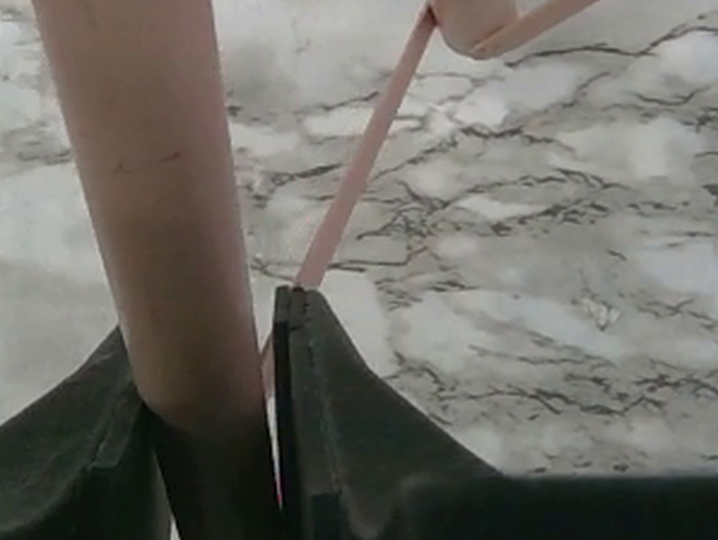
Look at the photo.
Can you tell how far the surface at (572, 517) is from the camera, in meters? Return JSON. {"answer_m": 0.034}
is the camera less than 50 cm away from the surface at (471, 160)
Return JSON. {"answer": true}
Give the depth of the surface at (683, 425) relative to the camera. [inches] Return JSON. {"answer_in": 9.6}
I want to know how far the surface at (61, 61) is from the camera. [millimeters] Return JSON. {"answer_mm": 68}
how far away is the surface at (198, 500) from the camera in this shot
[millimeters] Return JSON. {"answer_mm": 106}
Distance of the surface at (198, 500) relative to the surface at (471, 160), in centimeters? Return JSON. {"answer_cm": 17.2}
